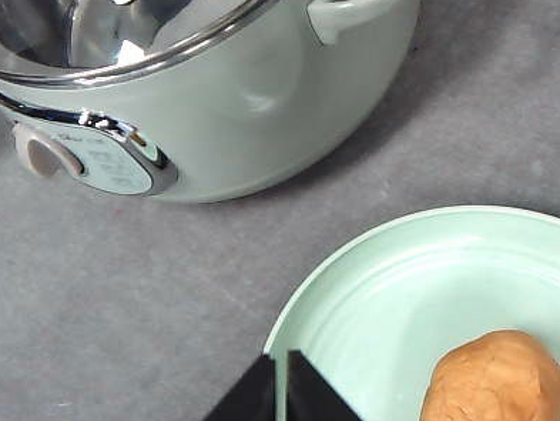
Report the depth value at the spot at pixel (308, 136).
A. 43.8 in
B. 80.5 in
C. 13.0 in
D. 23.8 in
C. 13.0 in
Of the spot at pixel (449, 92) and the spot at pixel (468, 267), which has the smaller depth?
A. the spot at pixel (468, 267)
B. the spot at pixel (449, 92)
A. the spot at pixel (468, 267)
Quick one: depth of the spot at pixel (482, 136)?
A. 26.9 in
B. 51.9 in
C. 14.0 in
C. 14.0 in
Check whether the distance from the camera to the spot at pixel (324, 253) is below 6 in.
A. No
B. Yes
A. No
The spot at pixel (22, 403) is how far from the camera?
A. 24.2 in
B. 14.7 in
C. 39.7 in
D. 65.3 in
B. 14.7 in
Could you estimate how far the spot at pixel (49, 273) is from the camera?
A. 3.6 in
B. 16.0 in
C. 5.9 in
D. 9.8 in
B. 16.0 in
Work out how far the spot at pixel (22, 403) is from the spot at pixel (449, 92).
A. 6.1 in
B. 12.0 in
B. 12.0 in
